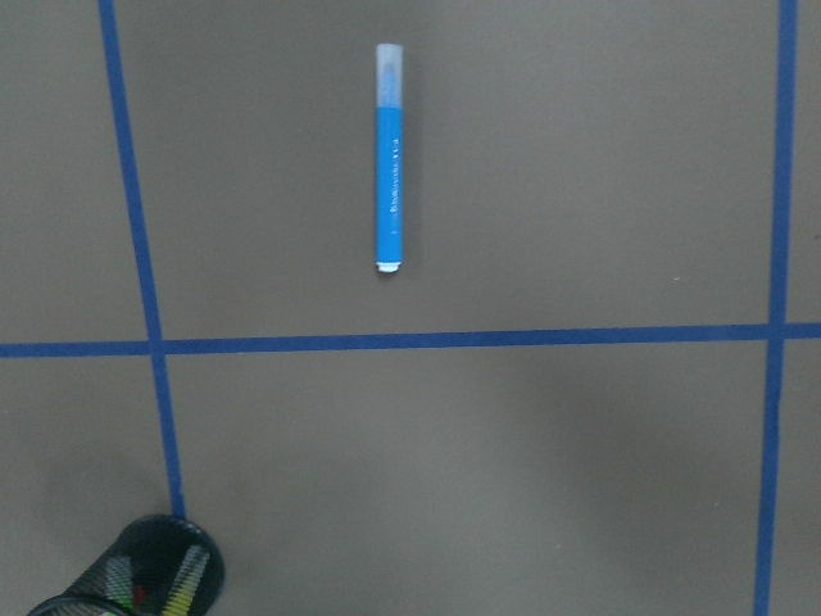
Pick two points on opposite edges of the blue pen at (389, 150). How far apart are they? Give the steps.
Physical size ≈ 13.3 cm
Edges: (389, 44), (389, 272)
Size in the image = 272 - 44 = 228 px
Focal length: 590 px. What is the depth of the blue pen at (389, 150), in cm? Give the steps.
Depth = focal length × physical size / size in the image = 590 × 13.3 / 228 = 34.4 cm
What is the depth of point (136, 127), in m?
0.372
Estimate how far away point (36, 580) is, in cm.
43.6
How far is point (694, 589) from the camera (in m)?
0.393
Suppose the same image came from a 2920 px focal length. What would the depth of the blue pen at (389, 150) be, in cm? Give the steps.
Depth = focal length × physical size / size in the image = 2920 × 13.3 / 228 = 170.3 cm
